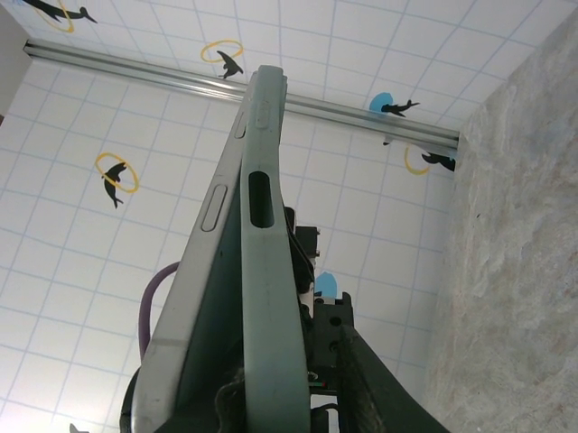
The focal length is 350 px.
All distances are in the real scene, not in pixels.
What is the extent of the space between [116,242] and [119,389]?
10.74 inches

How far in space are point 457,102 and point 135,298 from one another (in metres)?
0.710

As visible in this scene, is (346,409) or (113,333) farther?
(113,333)

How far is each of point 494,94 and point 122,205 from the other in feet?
2.346

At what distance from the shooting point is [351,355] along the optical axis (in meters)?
0.075

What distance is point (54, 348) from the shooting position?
0.649m

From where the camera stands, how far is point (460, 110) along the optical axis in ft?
2.198

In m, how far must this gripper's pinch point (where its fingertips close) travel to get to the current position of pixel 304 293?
0.104

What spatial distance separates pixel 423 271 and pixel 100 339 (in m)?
0.629

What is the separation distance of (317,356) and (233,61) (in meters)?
0.650

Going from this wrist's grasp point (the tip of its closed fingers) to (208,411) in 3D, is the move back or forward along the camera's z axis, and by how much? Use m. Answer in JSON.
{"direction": "back", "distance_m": 0.038}

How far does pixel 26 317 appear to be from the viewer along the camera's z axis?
0.660 metres

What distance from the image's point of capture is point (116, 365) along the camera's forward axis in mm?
645

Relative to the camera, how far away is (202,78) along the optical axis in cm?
75.2

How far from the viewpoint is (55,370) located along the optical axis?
2.102ft

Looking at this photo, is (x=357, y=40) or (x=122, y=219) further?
(x=122, y=219)

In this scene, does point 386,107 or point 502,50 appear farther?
point 386,107

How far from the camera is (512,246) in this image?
427mm

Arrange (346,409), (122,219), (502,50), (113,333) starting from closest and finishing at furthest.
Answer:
(346,409) < (502,50) < (113,333) < (122,219)

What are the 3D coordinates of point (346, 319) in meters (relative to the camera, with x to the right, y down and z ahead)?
(0.032, 0.062, 0.213)

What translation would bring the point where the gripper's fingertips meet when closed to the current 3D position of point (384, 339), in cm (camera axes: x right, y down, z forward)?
(17.0, 19.6, 56.7)

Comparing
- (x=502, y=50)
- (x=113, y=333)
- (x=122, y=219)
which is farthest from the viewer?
(x=122, y=219)

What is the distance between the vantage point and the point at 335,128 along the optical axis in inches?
30.12

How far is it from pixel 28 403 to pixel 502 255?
2.670ft

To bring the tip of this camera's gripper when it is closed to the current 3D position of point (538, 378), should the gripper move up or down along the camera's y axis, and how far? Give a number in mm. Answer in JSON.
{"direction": "down", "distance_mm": 120}

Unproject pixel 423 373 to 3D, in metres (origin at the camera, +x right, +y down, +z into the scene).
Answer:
(0.241, 0.288, 0.648)

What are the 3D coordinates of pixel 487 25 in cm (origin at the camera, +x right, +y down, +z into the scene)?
(26.9, -26.5, 48.3)
